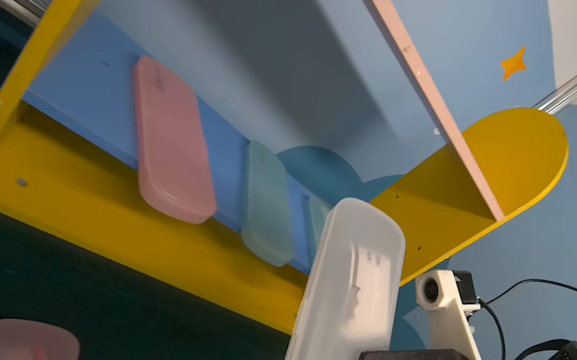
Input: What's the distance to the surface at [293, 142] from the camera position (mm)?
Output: 762 millimetres
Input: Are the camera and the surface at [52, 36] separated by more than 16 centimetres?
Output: yes
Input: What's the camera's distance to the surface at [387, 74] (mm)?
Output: 689 millimetres
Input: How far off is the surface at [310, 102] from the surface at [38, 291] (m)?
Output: 0.507 metres
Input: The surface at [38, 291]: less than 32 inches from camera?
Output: yes
